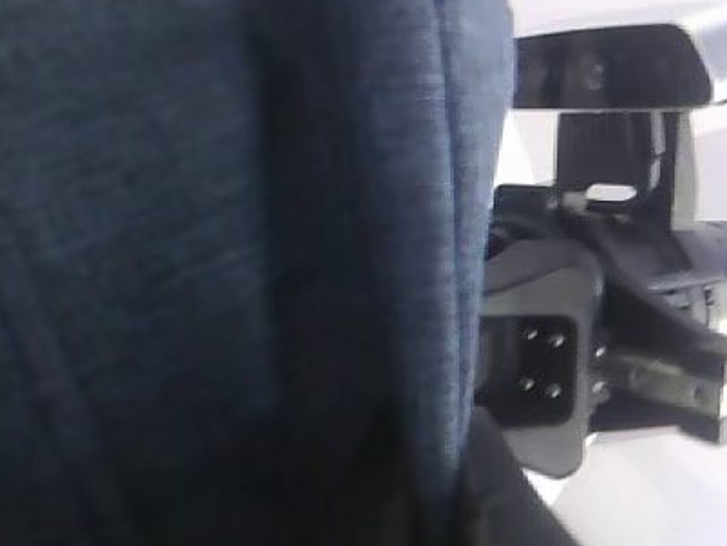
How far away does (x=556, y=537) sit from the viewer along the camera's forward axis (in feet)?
0.278

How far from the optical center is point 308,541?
0.086 m

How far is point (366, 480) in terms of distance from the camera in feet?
0.317

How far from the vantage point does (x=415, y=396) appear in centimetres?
10.2

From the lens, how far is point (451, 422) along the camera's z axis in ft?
0.335

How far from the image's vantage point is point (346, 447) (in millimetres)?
111
